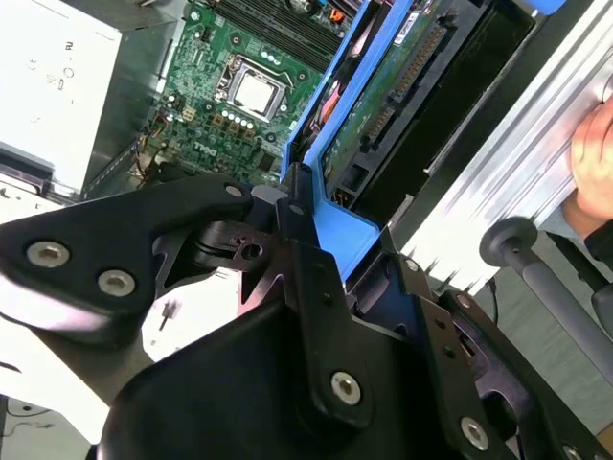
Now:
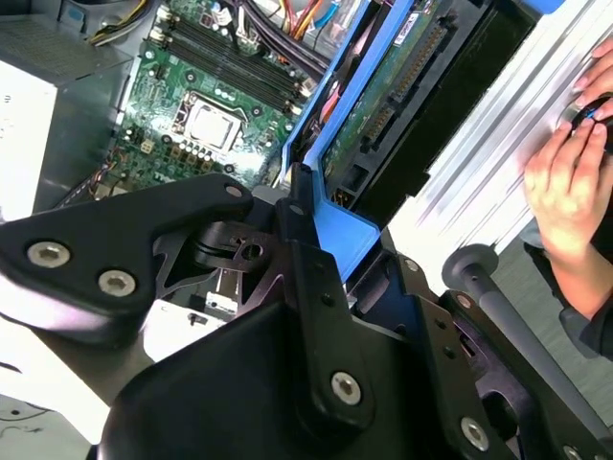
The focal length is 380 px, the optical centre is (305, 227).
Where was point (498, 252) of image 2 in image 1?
[537, 225]
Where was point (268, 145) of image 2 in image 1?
hidden
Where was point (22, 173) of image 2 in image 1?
[78, 129]
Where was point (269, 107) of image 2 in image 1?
[315, 72]
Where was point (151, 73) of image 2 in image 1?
[197, 35]
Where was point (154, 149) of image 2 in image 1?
[195, 118]
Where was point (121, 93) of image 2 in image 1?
[163, 58]
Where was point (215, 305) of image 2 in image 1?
hidden
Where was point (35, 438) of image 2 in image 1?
[47, 433]
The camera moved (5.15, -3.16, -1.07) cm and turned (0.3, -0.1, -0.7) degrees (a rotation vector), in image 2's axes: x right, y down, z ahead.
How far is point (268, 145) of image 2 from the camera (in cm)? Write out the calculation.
Match in image 1: hidden, so can't triangulate
Depth ≈ 42.0 cm
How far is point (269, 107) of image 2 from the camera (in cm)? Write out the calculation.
Match in image 1: (315, 72)
Lens distortion: small
Without the rotation = (315, 72) rotated by (-0.3, 0.1, 0.7) degrees = (318, 74)
Shift in x = 318 − 269 = 49 px
Pixels from centre = 318 − 305 = 13 px
Depth = (focal length × move right − pixels from centre × move ahead) ÷ shift = (380 × 5.15 − 13 × (-1.07)) ÷ 49 = (1957 − (-13.91)) ÷ 49 = 1970.91 ÷ 49 = 40.2 cm
